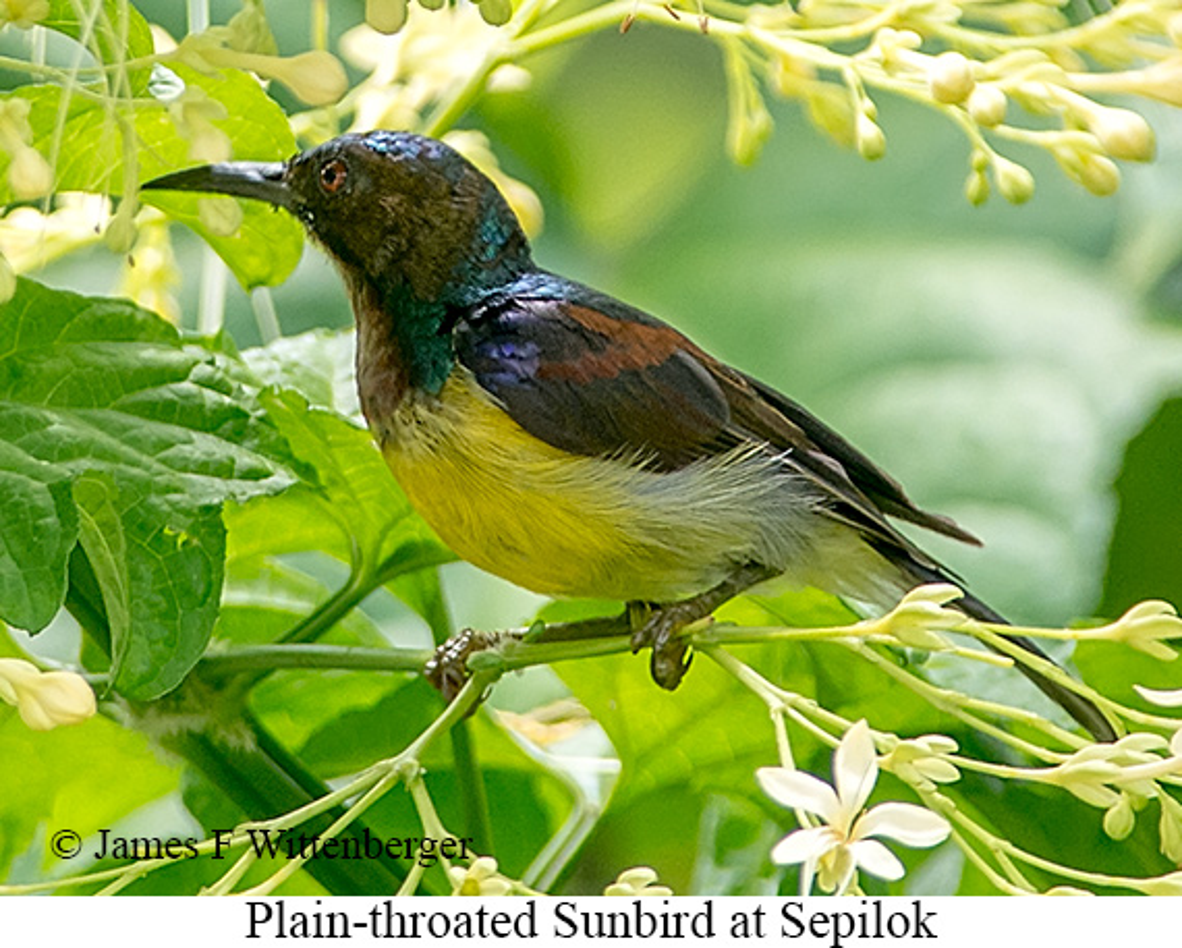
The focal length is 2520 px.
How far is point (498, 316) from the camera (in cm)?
28.8
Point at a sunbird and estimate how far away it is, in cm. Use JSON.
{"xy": [577, 413], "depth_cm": 28.2}
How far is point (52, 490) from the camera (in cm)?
22.5
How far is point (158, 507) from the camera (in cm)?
23.3
